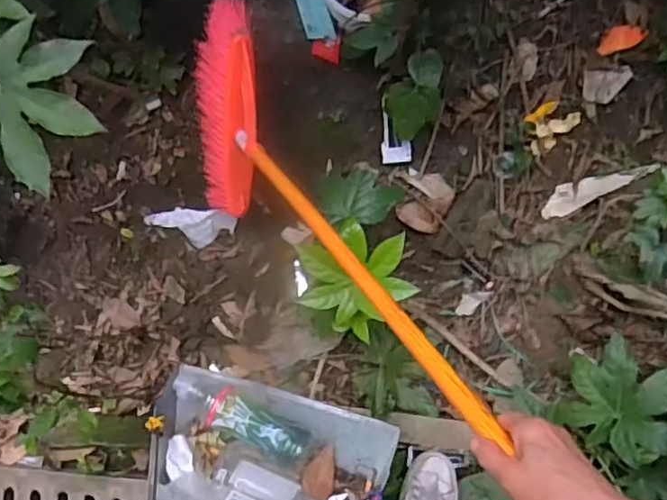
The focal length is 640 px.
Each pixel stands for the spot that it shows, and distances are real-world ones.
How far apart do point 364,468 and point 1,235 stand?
0.785 metres

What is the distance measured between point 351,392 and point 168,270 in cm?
40.6

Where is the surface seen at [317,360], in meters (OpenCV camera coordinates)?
(-0.030, 0.201, 1.132)

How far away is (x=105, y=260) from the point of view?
1165 millimetres

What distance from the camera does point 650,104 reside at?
120.5 centimetres

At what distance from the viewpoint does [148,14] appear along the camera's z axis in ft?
3.688

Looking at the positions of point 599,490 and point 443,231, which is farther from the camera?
point 443,231

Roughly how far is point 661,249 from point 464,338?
33.8 cm

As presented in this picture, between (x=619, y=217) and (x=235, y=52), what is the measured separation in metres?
0.712

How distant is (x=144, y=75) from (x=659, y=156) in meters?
0.917

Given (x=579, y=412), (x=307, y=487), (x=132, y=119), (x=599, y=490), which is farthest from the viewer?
(x=132, y=119)

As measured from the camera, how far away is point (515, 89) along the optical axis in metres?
1.177

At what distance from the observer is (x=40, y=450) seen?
1.099m

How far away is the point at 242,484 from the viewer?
34.60 inches

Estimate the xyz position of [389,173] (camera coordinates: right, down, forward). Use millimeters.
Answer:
(95, -131, 1159)

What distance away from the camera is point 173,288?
3.793 ft

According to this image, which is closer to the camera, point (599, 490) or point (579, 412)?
point (599, 490)

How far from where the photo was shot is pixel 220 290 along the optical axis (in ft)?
3.797

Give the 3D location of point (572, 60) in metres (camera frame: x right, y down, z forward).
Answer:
(0.409, -0.322, 1.190)

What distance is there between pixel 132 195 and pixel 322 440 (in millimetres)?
579

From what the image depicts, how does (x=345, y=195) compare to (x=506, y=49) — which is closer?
(x=345, y=195)

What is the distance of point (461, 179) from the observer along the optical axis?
1.173 metres

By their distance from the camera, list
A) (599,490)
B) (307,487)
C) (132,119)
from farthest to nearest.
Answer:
(132,119) → (307,487) → (599,490)
